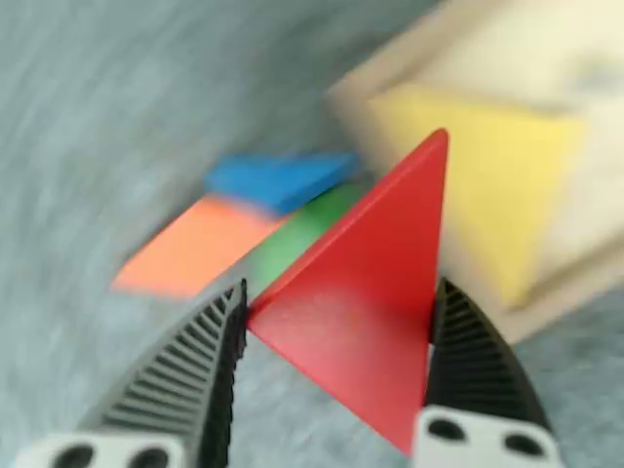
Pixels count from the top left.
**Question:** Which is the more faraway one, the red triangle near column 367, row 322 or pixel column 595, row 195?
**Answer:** My answer is pixel column 595, row 195.

